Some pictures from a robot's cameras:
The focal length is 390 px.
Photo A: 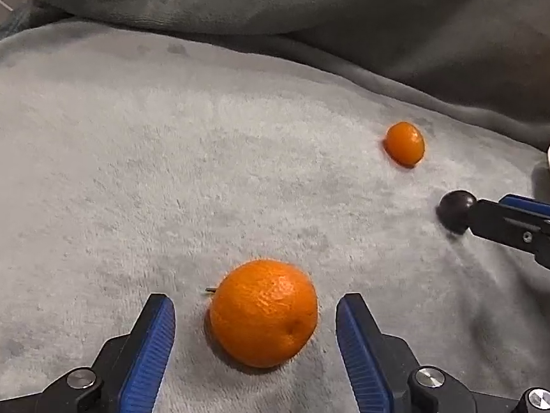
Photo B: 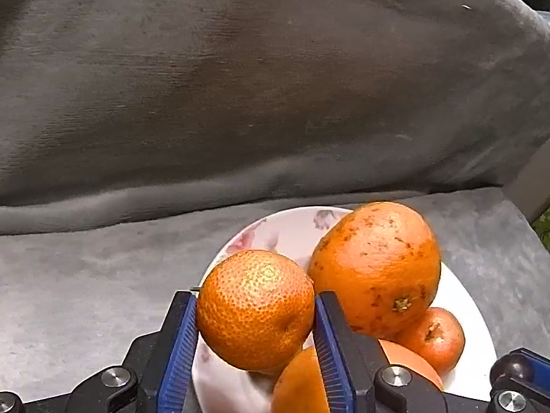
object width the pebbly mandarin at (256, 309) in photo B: 3 centimeters
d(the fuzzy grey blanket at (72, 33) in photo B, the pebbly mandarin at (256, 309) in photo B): 12 centimeters
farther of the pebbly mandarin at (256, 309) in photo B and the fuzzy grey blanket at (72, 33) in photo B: the fuzzy grey blanket
